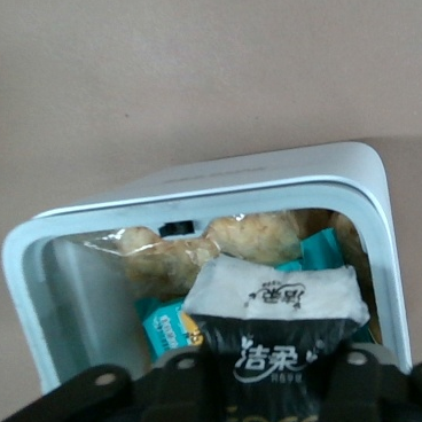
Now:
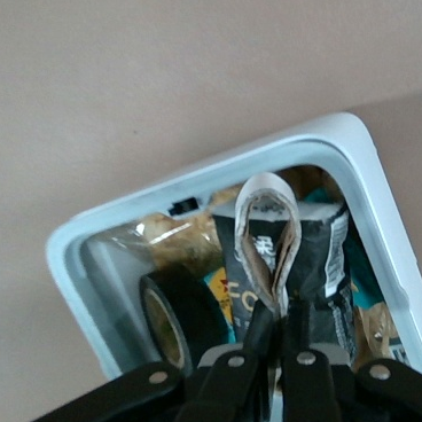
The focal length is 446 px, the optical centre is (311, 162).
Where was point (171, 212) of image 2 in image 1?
[161, 231]
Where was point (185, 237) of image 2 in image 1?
[166, 253]
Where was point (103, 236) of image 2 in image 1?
[74, 238]
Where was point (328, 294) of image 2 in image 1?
hidden
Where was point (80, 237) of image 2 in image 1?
[47, 238]
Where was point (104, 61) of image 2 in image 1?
[108, 32]
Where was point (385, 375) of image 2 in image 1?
on the gripper
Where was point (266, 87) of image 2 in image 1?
[281, 97]
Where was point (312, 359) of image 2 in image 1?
on the gripper
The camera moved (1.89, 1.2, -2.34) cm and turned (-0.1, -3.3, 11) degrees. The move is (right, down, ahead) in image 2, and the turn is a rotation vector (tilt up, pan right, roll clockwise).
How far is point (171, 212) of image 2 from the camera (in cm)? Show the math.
Match in image 1: (161, 231)
Lens distortion: small
With the camera's turn undone = (161, 231) rotated by (0.1, 3.3, -11) degrees = (204, 254)
Shift in y = 254 - 212 = 42 px
Pixels from centre = 254 - 162 = 92 px
Depth = (focal length * move down - pixels from centre * move ahead) / shift = (446 * 1.2 - 92 * (-2.34)) / 42 = (535.2 - (-215.28)) / 42 = 750.48 / 42 = 17.9 cm
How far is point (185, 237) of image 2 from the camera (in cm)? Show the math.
Match in image 1: (166, 253)
Lens distortion: small
With the camera's turn undone = (166, 253) rotated by (0.1, 3.3, -11) degrees = (213, 274)
Shift in y = 274 - 237 = 37 px
Pixels from centre = 274 - 162 = 112 px
Depth = (focal length * move down - pixels from centre * move ahead) / shift = (446 * 1.2 - 112 * (-2.34)) / 37 = (535.2 - (-262.08)) / 37 = 797.28 / 37 = 21.5 cm
